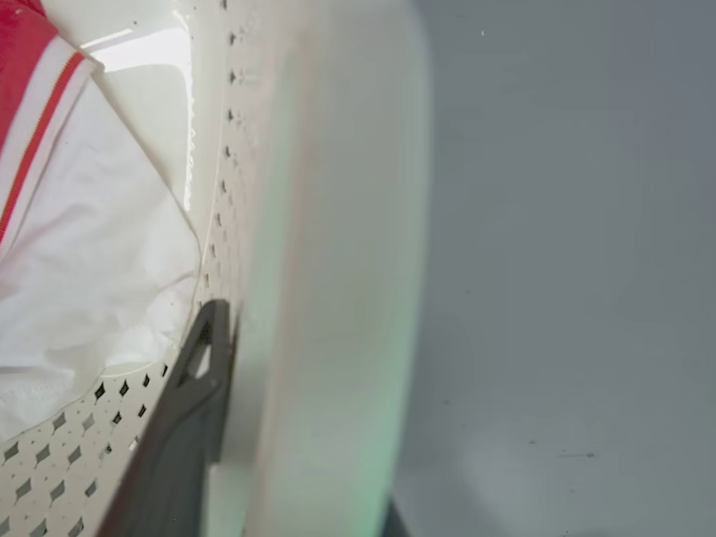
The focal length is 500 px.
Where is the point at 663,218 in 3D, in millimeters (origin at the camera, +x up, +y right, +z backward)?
(26, 158, -304)

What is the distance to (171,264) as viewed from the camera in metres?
0.202

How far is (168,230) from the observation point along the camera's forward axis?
0.199m

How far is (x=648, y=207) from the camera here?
0.301 meters

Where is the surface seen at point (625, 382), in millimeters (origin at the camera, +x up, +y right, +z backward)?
(-65, 149, -321)

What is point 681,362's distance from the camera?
1.066 ft

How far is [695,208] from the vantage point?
1.010 ft

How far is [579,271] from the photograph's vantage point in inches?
11.90

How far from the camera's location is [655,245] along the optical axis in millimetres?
305

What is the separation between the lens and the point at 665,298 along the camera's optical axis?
0.313 meters

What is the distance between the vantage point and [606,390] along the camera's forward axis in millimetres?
321

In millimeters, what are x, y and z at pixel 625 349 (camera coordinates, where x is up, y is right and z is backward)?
(-45, 146, -315)

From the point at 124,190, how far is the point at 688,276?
11.83 inches
